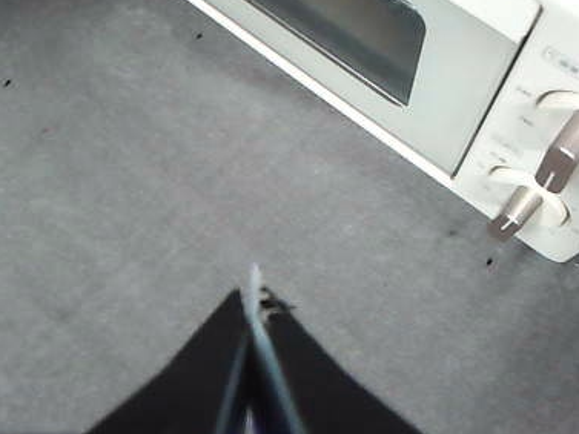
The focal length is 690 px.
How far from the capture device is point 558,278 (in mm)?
375

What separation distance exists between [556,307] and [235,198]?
0.179 meters

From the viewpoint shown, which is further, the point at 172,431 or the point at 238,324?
the point at 238,324

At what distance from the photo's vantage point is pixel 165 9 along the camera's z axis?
16.80 inches

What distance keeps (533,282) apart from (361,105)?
0.429ft

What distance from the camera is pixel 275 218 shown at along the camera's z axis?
15.33 inches

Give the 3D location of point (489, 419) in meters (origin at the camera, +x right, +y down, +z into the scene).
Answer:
(0.099, 0.100, 0.359)

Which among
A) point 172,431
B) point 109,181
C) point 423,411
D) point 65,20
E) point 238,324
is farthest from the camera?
point 65,20

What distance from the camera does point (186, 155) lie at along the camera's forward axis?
0.401 metres

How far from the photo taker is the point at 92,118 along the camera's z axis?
40.9 cm

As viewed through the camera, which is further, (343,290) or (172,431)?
(343,290)

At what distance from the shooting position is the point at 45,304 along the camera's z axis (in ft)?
1.248

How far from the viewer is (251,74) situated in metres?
0.413

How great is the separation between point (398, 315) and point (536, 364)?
7.2 centimetres

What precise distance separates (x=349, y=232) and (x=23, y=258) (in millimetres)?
184

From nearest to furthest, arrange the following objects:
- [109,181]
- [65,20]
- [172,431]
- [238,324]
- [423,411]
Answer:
[172,431]
[238,324]
[423,411]
[109,181]
[65,20]

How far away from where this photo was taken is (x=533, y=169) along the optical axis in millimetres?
283

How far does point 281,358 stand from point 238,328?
12mm

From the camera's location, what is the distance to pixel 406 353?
1.207 feet

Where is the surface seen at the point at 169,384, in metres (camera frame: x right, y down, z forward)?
(-0.016, 0.022, 0.092)

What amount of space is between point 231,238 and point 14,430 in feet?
0.495

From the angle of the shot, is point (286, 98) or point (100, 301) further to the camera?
point (286, 98)

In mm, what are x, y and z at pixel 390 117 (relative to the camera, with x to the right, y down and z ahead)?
(50, -50, 344)
